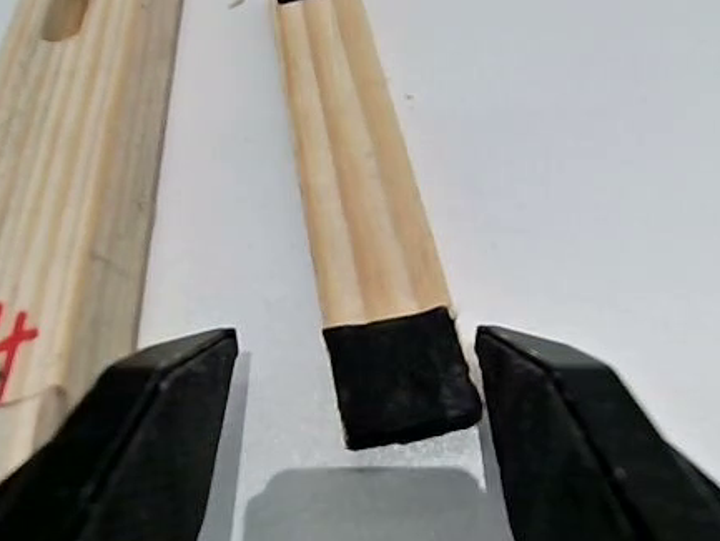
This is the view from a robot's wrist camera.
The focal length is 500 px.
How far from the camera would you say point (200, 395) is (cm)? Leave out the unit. 8.2
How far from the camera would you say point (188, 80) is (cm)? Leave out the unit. 16.8
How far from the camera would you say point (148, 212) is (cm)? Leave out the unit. 14.0
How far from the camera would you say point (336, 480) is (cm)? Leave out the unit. 10.0
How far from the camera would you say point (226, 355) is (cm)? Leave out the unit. 9.3
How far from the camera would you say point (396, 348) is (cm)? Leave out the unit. 9.9
